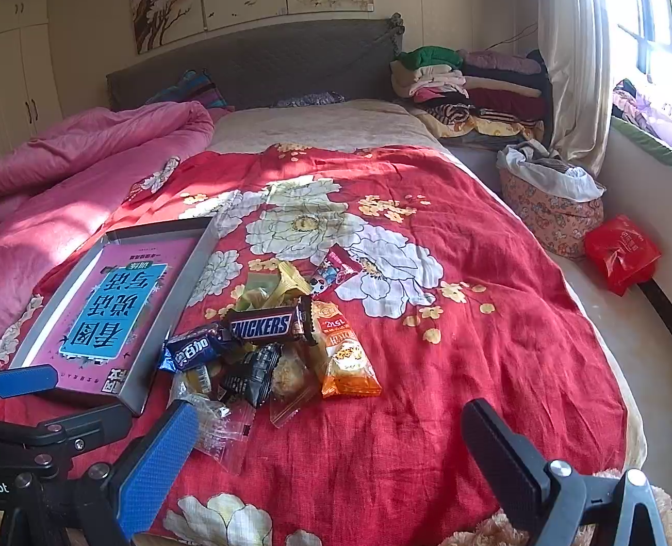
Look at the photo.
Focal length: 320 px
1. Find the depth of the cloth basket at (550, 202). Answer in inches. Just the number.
43.6
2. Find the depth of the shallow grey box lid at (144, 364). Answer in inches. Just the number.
9.7
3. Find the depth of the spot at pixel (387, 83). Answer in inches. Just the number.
71.7
